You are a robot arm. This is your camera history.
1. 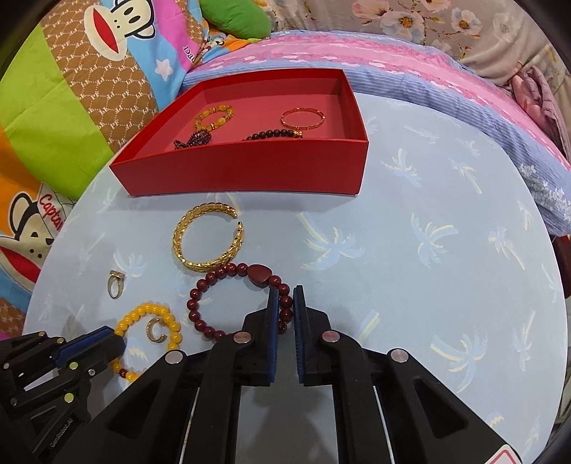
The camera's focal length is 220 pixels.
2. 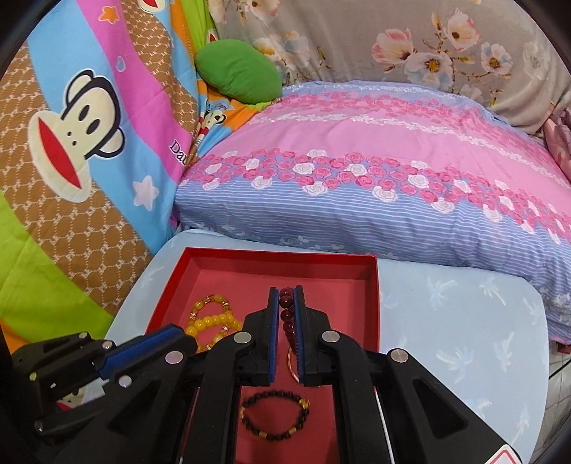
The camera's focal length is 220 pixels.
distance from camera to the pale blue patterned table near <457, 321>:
18.6cm.
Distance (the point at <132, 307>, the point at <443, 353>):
43.1cm.
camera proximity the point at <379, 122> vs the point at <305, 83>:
The point at <379, 122>.
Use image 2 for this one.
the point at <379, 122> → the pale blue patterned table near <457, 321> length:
47.8cm.
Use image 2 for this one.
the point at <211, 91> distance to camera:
60.3cm.
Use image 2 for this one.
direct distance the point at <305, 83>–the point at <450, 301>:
97.1cm.
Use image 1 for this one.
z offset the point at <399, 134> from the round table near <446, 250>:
8.5cm.
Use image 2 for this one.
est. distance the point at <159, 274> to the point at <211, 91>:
63.8cm.
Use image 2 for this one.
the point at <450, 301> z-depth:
20.5cm.
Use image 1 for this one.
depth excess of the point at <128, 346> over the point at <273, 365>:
4.9cm.
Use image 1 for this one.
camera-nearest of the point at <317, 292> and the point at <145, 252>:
The point at <317, 292>.
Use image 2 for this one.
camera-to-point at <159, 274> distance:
31.8cm.
